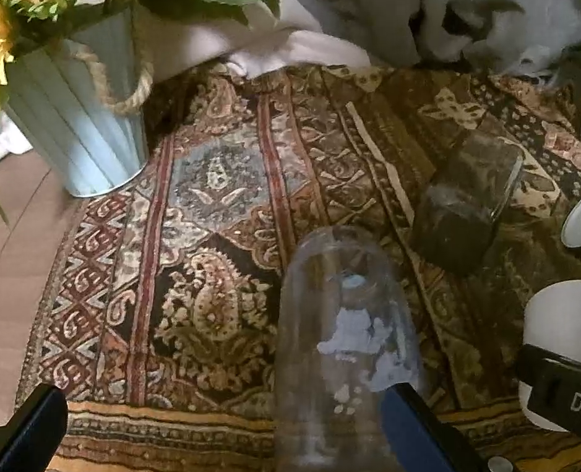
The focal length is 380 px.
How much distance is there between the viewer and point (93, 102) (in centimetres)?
26.6

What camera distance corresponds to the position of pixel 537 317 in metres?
0.18

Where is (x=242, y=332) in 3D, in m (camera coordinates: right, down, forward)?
(-0.029, 0.060, 0.229)

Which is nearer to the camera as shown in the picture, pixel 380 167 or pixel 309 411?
pixel 309 411

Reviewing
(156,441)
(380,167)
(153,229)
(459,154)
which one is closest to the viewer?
(156,441)

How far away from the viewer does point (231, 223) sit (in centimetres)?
29.7

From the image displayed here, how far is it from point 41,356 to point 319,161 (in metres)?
0.28

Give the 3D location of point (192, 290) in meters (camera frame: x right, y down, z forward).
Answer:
(-0.067, 0.037, 0.254)

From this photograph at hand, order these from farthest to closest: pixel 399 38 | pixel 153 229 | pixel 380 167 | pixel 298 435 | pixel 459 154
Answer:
pixel 399 38 → pixel 380 167 → pixel 153 229 → pixel 459 154 → pixel 298 435

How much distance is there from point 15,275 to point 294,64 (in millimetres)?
398

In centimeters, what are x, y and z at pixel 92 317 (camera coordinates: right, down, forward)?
(-14.0, 5.7, 23.9)

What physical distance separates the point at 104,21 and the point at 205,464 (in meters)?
0.31

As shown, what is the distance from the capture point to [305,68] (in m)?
0.44

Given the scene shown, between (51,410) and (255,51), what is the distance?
444mm

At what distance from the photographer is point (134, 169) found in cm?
34.9

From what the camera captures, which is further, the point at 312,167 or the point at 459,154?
the point at 312,167

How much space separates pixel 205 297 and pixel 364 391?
146 mm

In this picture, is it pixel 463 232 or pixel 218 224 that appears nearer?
pixel 463 232

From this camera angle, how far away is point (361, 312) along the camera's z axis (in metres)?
0.16

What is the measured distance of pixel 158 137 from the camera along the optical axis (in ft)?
1.32

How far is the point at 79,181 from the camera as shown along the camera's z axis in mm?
323

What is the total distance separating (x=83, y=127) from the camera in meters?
0.28

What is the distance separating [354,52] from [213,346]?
1.283ft
